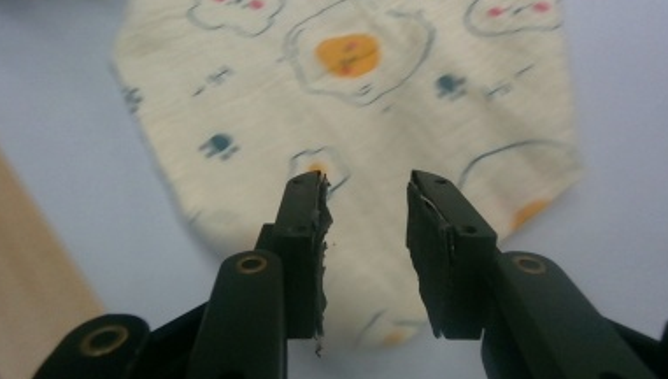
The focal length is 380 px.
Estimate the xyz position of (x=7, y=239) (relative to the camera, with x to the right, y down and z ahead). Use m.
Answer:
(-0.147, 0.023, 0.171)

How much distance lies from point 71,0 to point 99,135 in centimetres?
11.7

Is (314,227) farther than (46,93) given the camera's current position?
No

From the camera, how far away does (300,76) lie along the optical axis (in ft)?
0.68

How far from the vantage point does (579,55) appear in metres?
0.21

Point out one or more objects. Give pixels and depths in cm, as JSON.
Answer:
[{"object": "wooden strip", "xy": [16, 293], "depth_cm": 16.1}, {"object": "cloth", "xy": [349, 83], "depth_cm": 20.3}]

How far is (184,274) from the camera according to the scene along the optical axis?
165 millimetres

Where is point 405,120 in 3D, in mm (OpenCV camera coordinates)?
(37, -35, 194)

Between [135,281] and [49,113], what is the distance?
4.42 inches

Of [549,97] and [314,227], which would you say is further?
[549,97]

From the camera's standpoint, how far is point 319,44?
216 millimetres

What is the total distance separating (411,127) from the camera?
0.631 feet

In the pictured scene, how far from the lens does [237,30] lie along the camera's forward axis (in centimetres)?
22.3

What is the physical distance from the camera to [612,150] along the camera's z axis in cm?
18.6

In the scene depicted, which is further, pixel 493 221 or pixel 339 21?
pixel 339 21

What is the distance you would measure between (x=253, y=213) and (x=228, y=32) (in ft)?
0.39

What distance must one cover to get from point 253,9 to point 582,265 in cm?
22.2

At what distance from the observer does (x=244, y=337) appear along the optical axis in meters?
0.06
